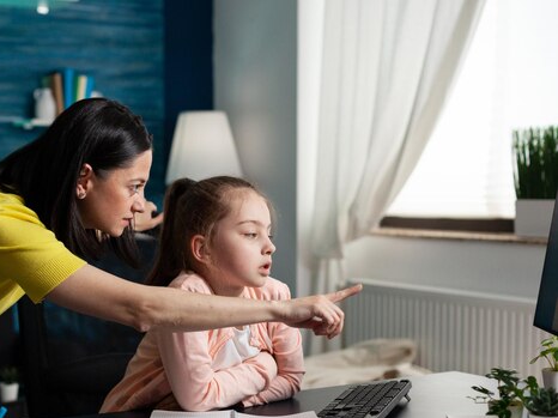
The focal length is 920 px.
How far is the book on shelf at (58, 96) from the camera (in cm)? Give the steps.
Edge pixels: (55, 71), (58, 115)
True size ≈ 21.6 cm
Size in pixels = √((58 - 55)² + (115 - 71)²) = 44 px
Depth = focal length × true size / size in pixels = 920 × 21.6 / 44 = 451.6 cm
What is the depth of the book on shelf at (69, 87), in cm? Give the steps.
Edge pixels: (68, 67), (69, 106)
True size ≈ 19.0 cm
Size in pixels = √((69 - 68)² + (106 - 67)²) = 39 px
Depth = focal length × true size / size in pixels = 920 × 19.0 / 39 = 448.2 cm
